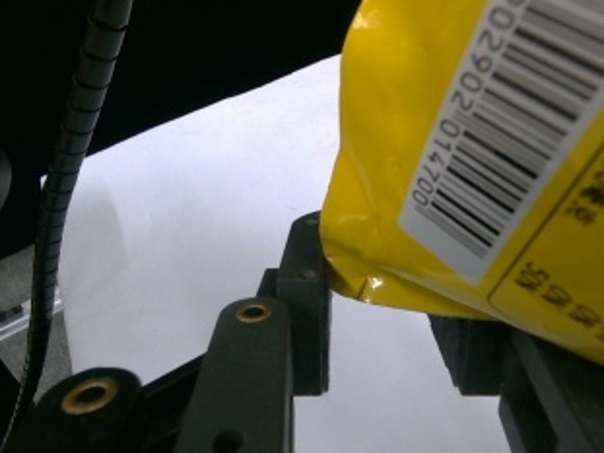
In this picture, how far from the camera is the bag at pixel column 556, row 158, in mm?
46
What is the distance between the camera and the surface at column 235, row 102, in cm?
42.4
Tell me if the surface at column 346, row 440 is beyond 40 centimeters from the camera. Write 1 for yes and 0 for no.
0
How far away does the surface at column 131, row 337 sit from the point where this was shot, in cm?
26.2
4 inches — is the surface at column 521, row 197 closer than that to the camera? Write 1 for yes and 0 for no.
1
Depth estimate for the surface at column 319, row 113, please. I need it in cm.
38.3
